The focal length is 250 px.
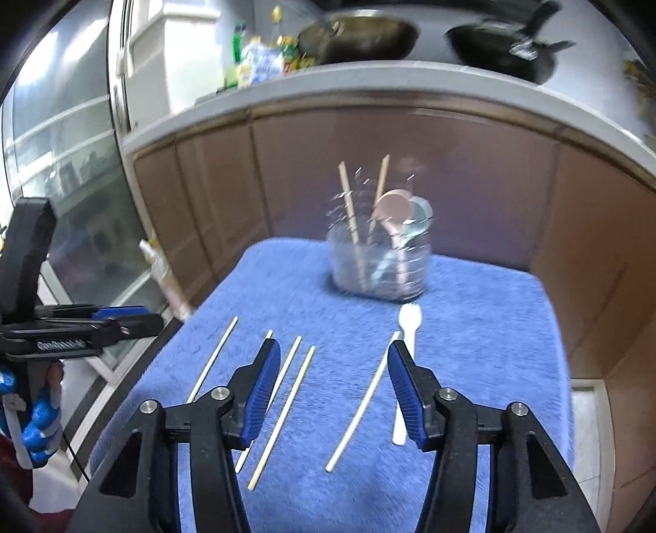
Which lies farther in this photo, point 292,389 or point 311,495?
point 292,389

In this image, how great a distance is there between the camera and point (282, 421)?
23.3 centimetres

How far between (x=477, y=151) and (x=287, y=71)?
24.30 inches

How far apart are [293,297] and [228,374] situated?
158 millimetres

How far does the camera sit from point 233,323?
35.2 centimetres

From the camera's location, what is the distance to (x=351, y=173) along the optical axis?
0.412m

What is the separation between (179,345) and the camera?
0.323 m

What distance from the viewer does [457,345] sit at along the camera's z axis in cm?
28.7

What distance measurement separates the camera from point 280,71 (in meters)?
0.547

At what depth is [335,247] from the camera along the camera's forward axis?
353mm

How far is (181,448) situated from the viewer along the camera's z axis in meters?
0.198

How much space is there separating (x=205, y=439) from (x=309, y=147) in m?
0.447

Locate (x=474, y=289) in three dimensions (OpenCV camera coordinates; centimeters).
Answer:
(22.5, 1.6, 36.2)

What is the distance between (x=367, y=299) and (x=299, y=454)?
9.31 inches

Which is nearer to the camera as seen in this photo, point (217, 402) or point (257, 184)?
point (217, 402)

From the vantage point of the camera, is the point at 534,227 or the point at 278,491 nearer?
the point at 278,491

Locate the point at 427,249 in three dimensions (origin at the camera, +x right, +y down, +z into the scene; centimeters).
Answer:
(12.5, -4.0, 32.1)
